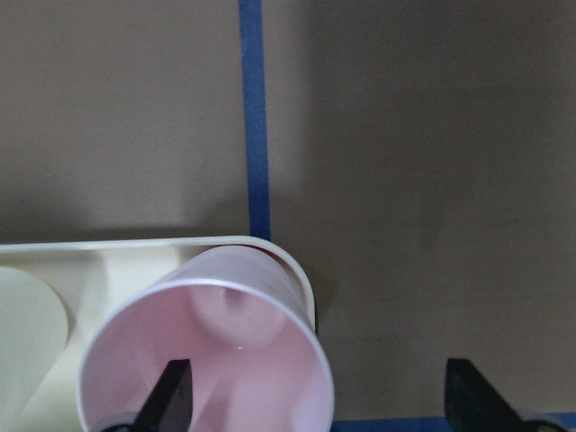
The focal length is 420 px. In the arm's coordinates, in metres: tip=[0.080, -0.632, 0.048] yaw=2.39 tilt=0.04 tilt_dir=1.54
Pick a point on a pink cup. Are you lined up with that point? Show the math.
Pink cup: at (227, 312)
Spot straight below the gripper: (322, 367)
Error right in the image ≈ -0.043 m
Error up in the image ≈ 0.004 m
Image right, in the arm's axes = (cos(yaw), sin(yaw)) = (cos(2.39), sin(2.39)) = (-0.731, 0.683)
Image up, in the arm's axes = (-sin(yaw), cos(yaw)) = (-0.683, -0.731)
Move = error right * image right + error up * image up = -0.043 * (-0.731, 0.683) + 0.004 * (-0.683, -0.731) = (0.029, -0.032) m
Goal = tip + move = (0.080, -0.632) + (0.029, -0.032) = (0.109, -0.664) m
Length of the move = sqrt(0.029^2 + (-0.032)^2) = 0.043 m
Lined up (within 0.02 m)? 0.043 >= 0.02, so no
